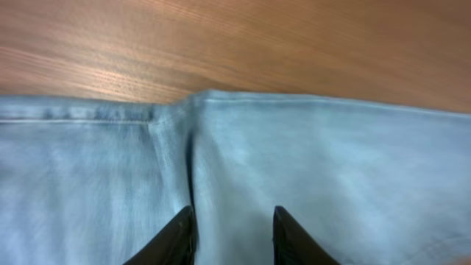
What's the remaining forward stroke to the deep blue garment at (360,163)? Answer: 0.14 m
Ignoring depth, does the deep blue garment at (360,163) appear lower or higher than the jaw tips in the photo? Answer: higher
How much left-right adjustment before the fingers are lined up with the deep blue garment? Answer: 0.13 m to the right
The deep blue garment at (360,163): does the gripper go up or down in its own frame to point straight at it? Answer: down
